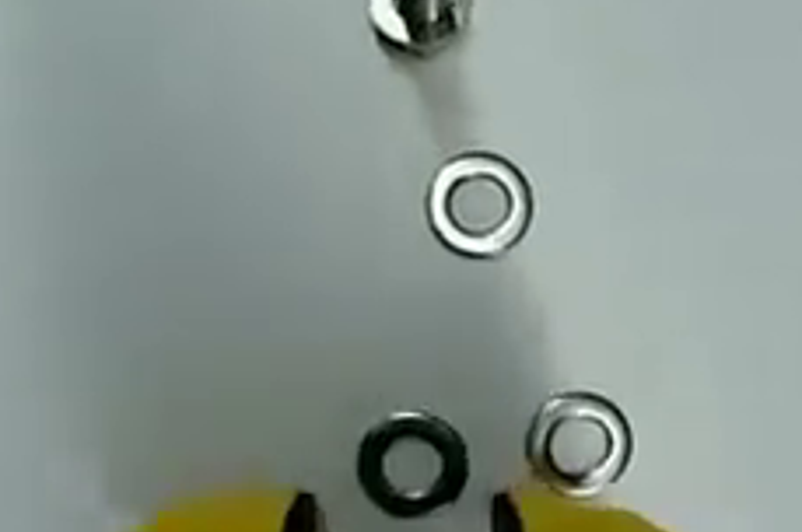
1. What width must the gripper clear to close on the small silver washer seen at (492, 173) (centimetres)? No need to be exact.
2 cm
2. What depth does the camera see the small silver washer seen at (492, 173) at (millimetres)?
136 mm
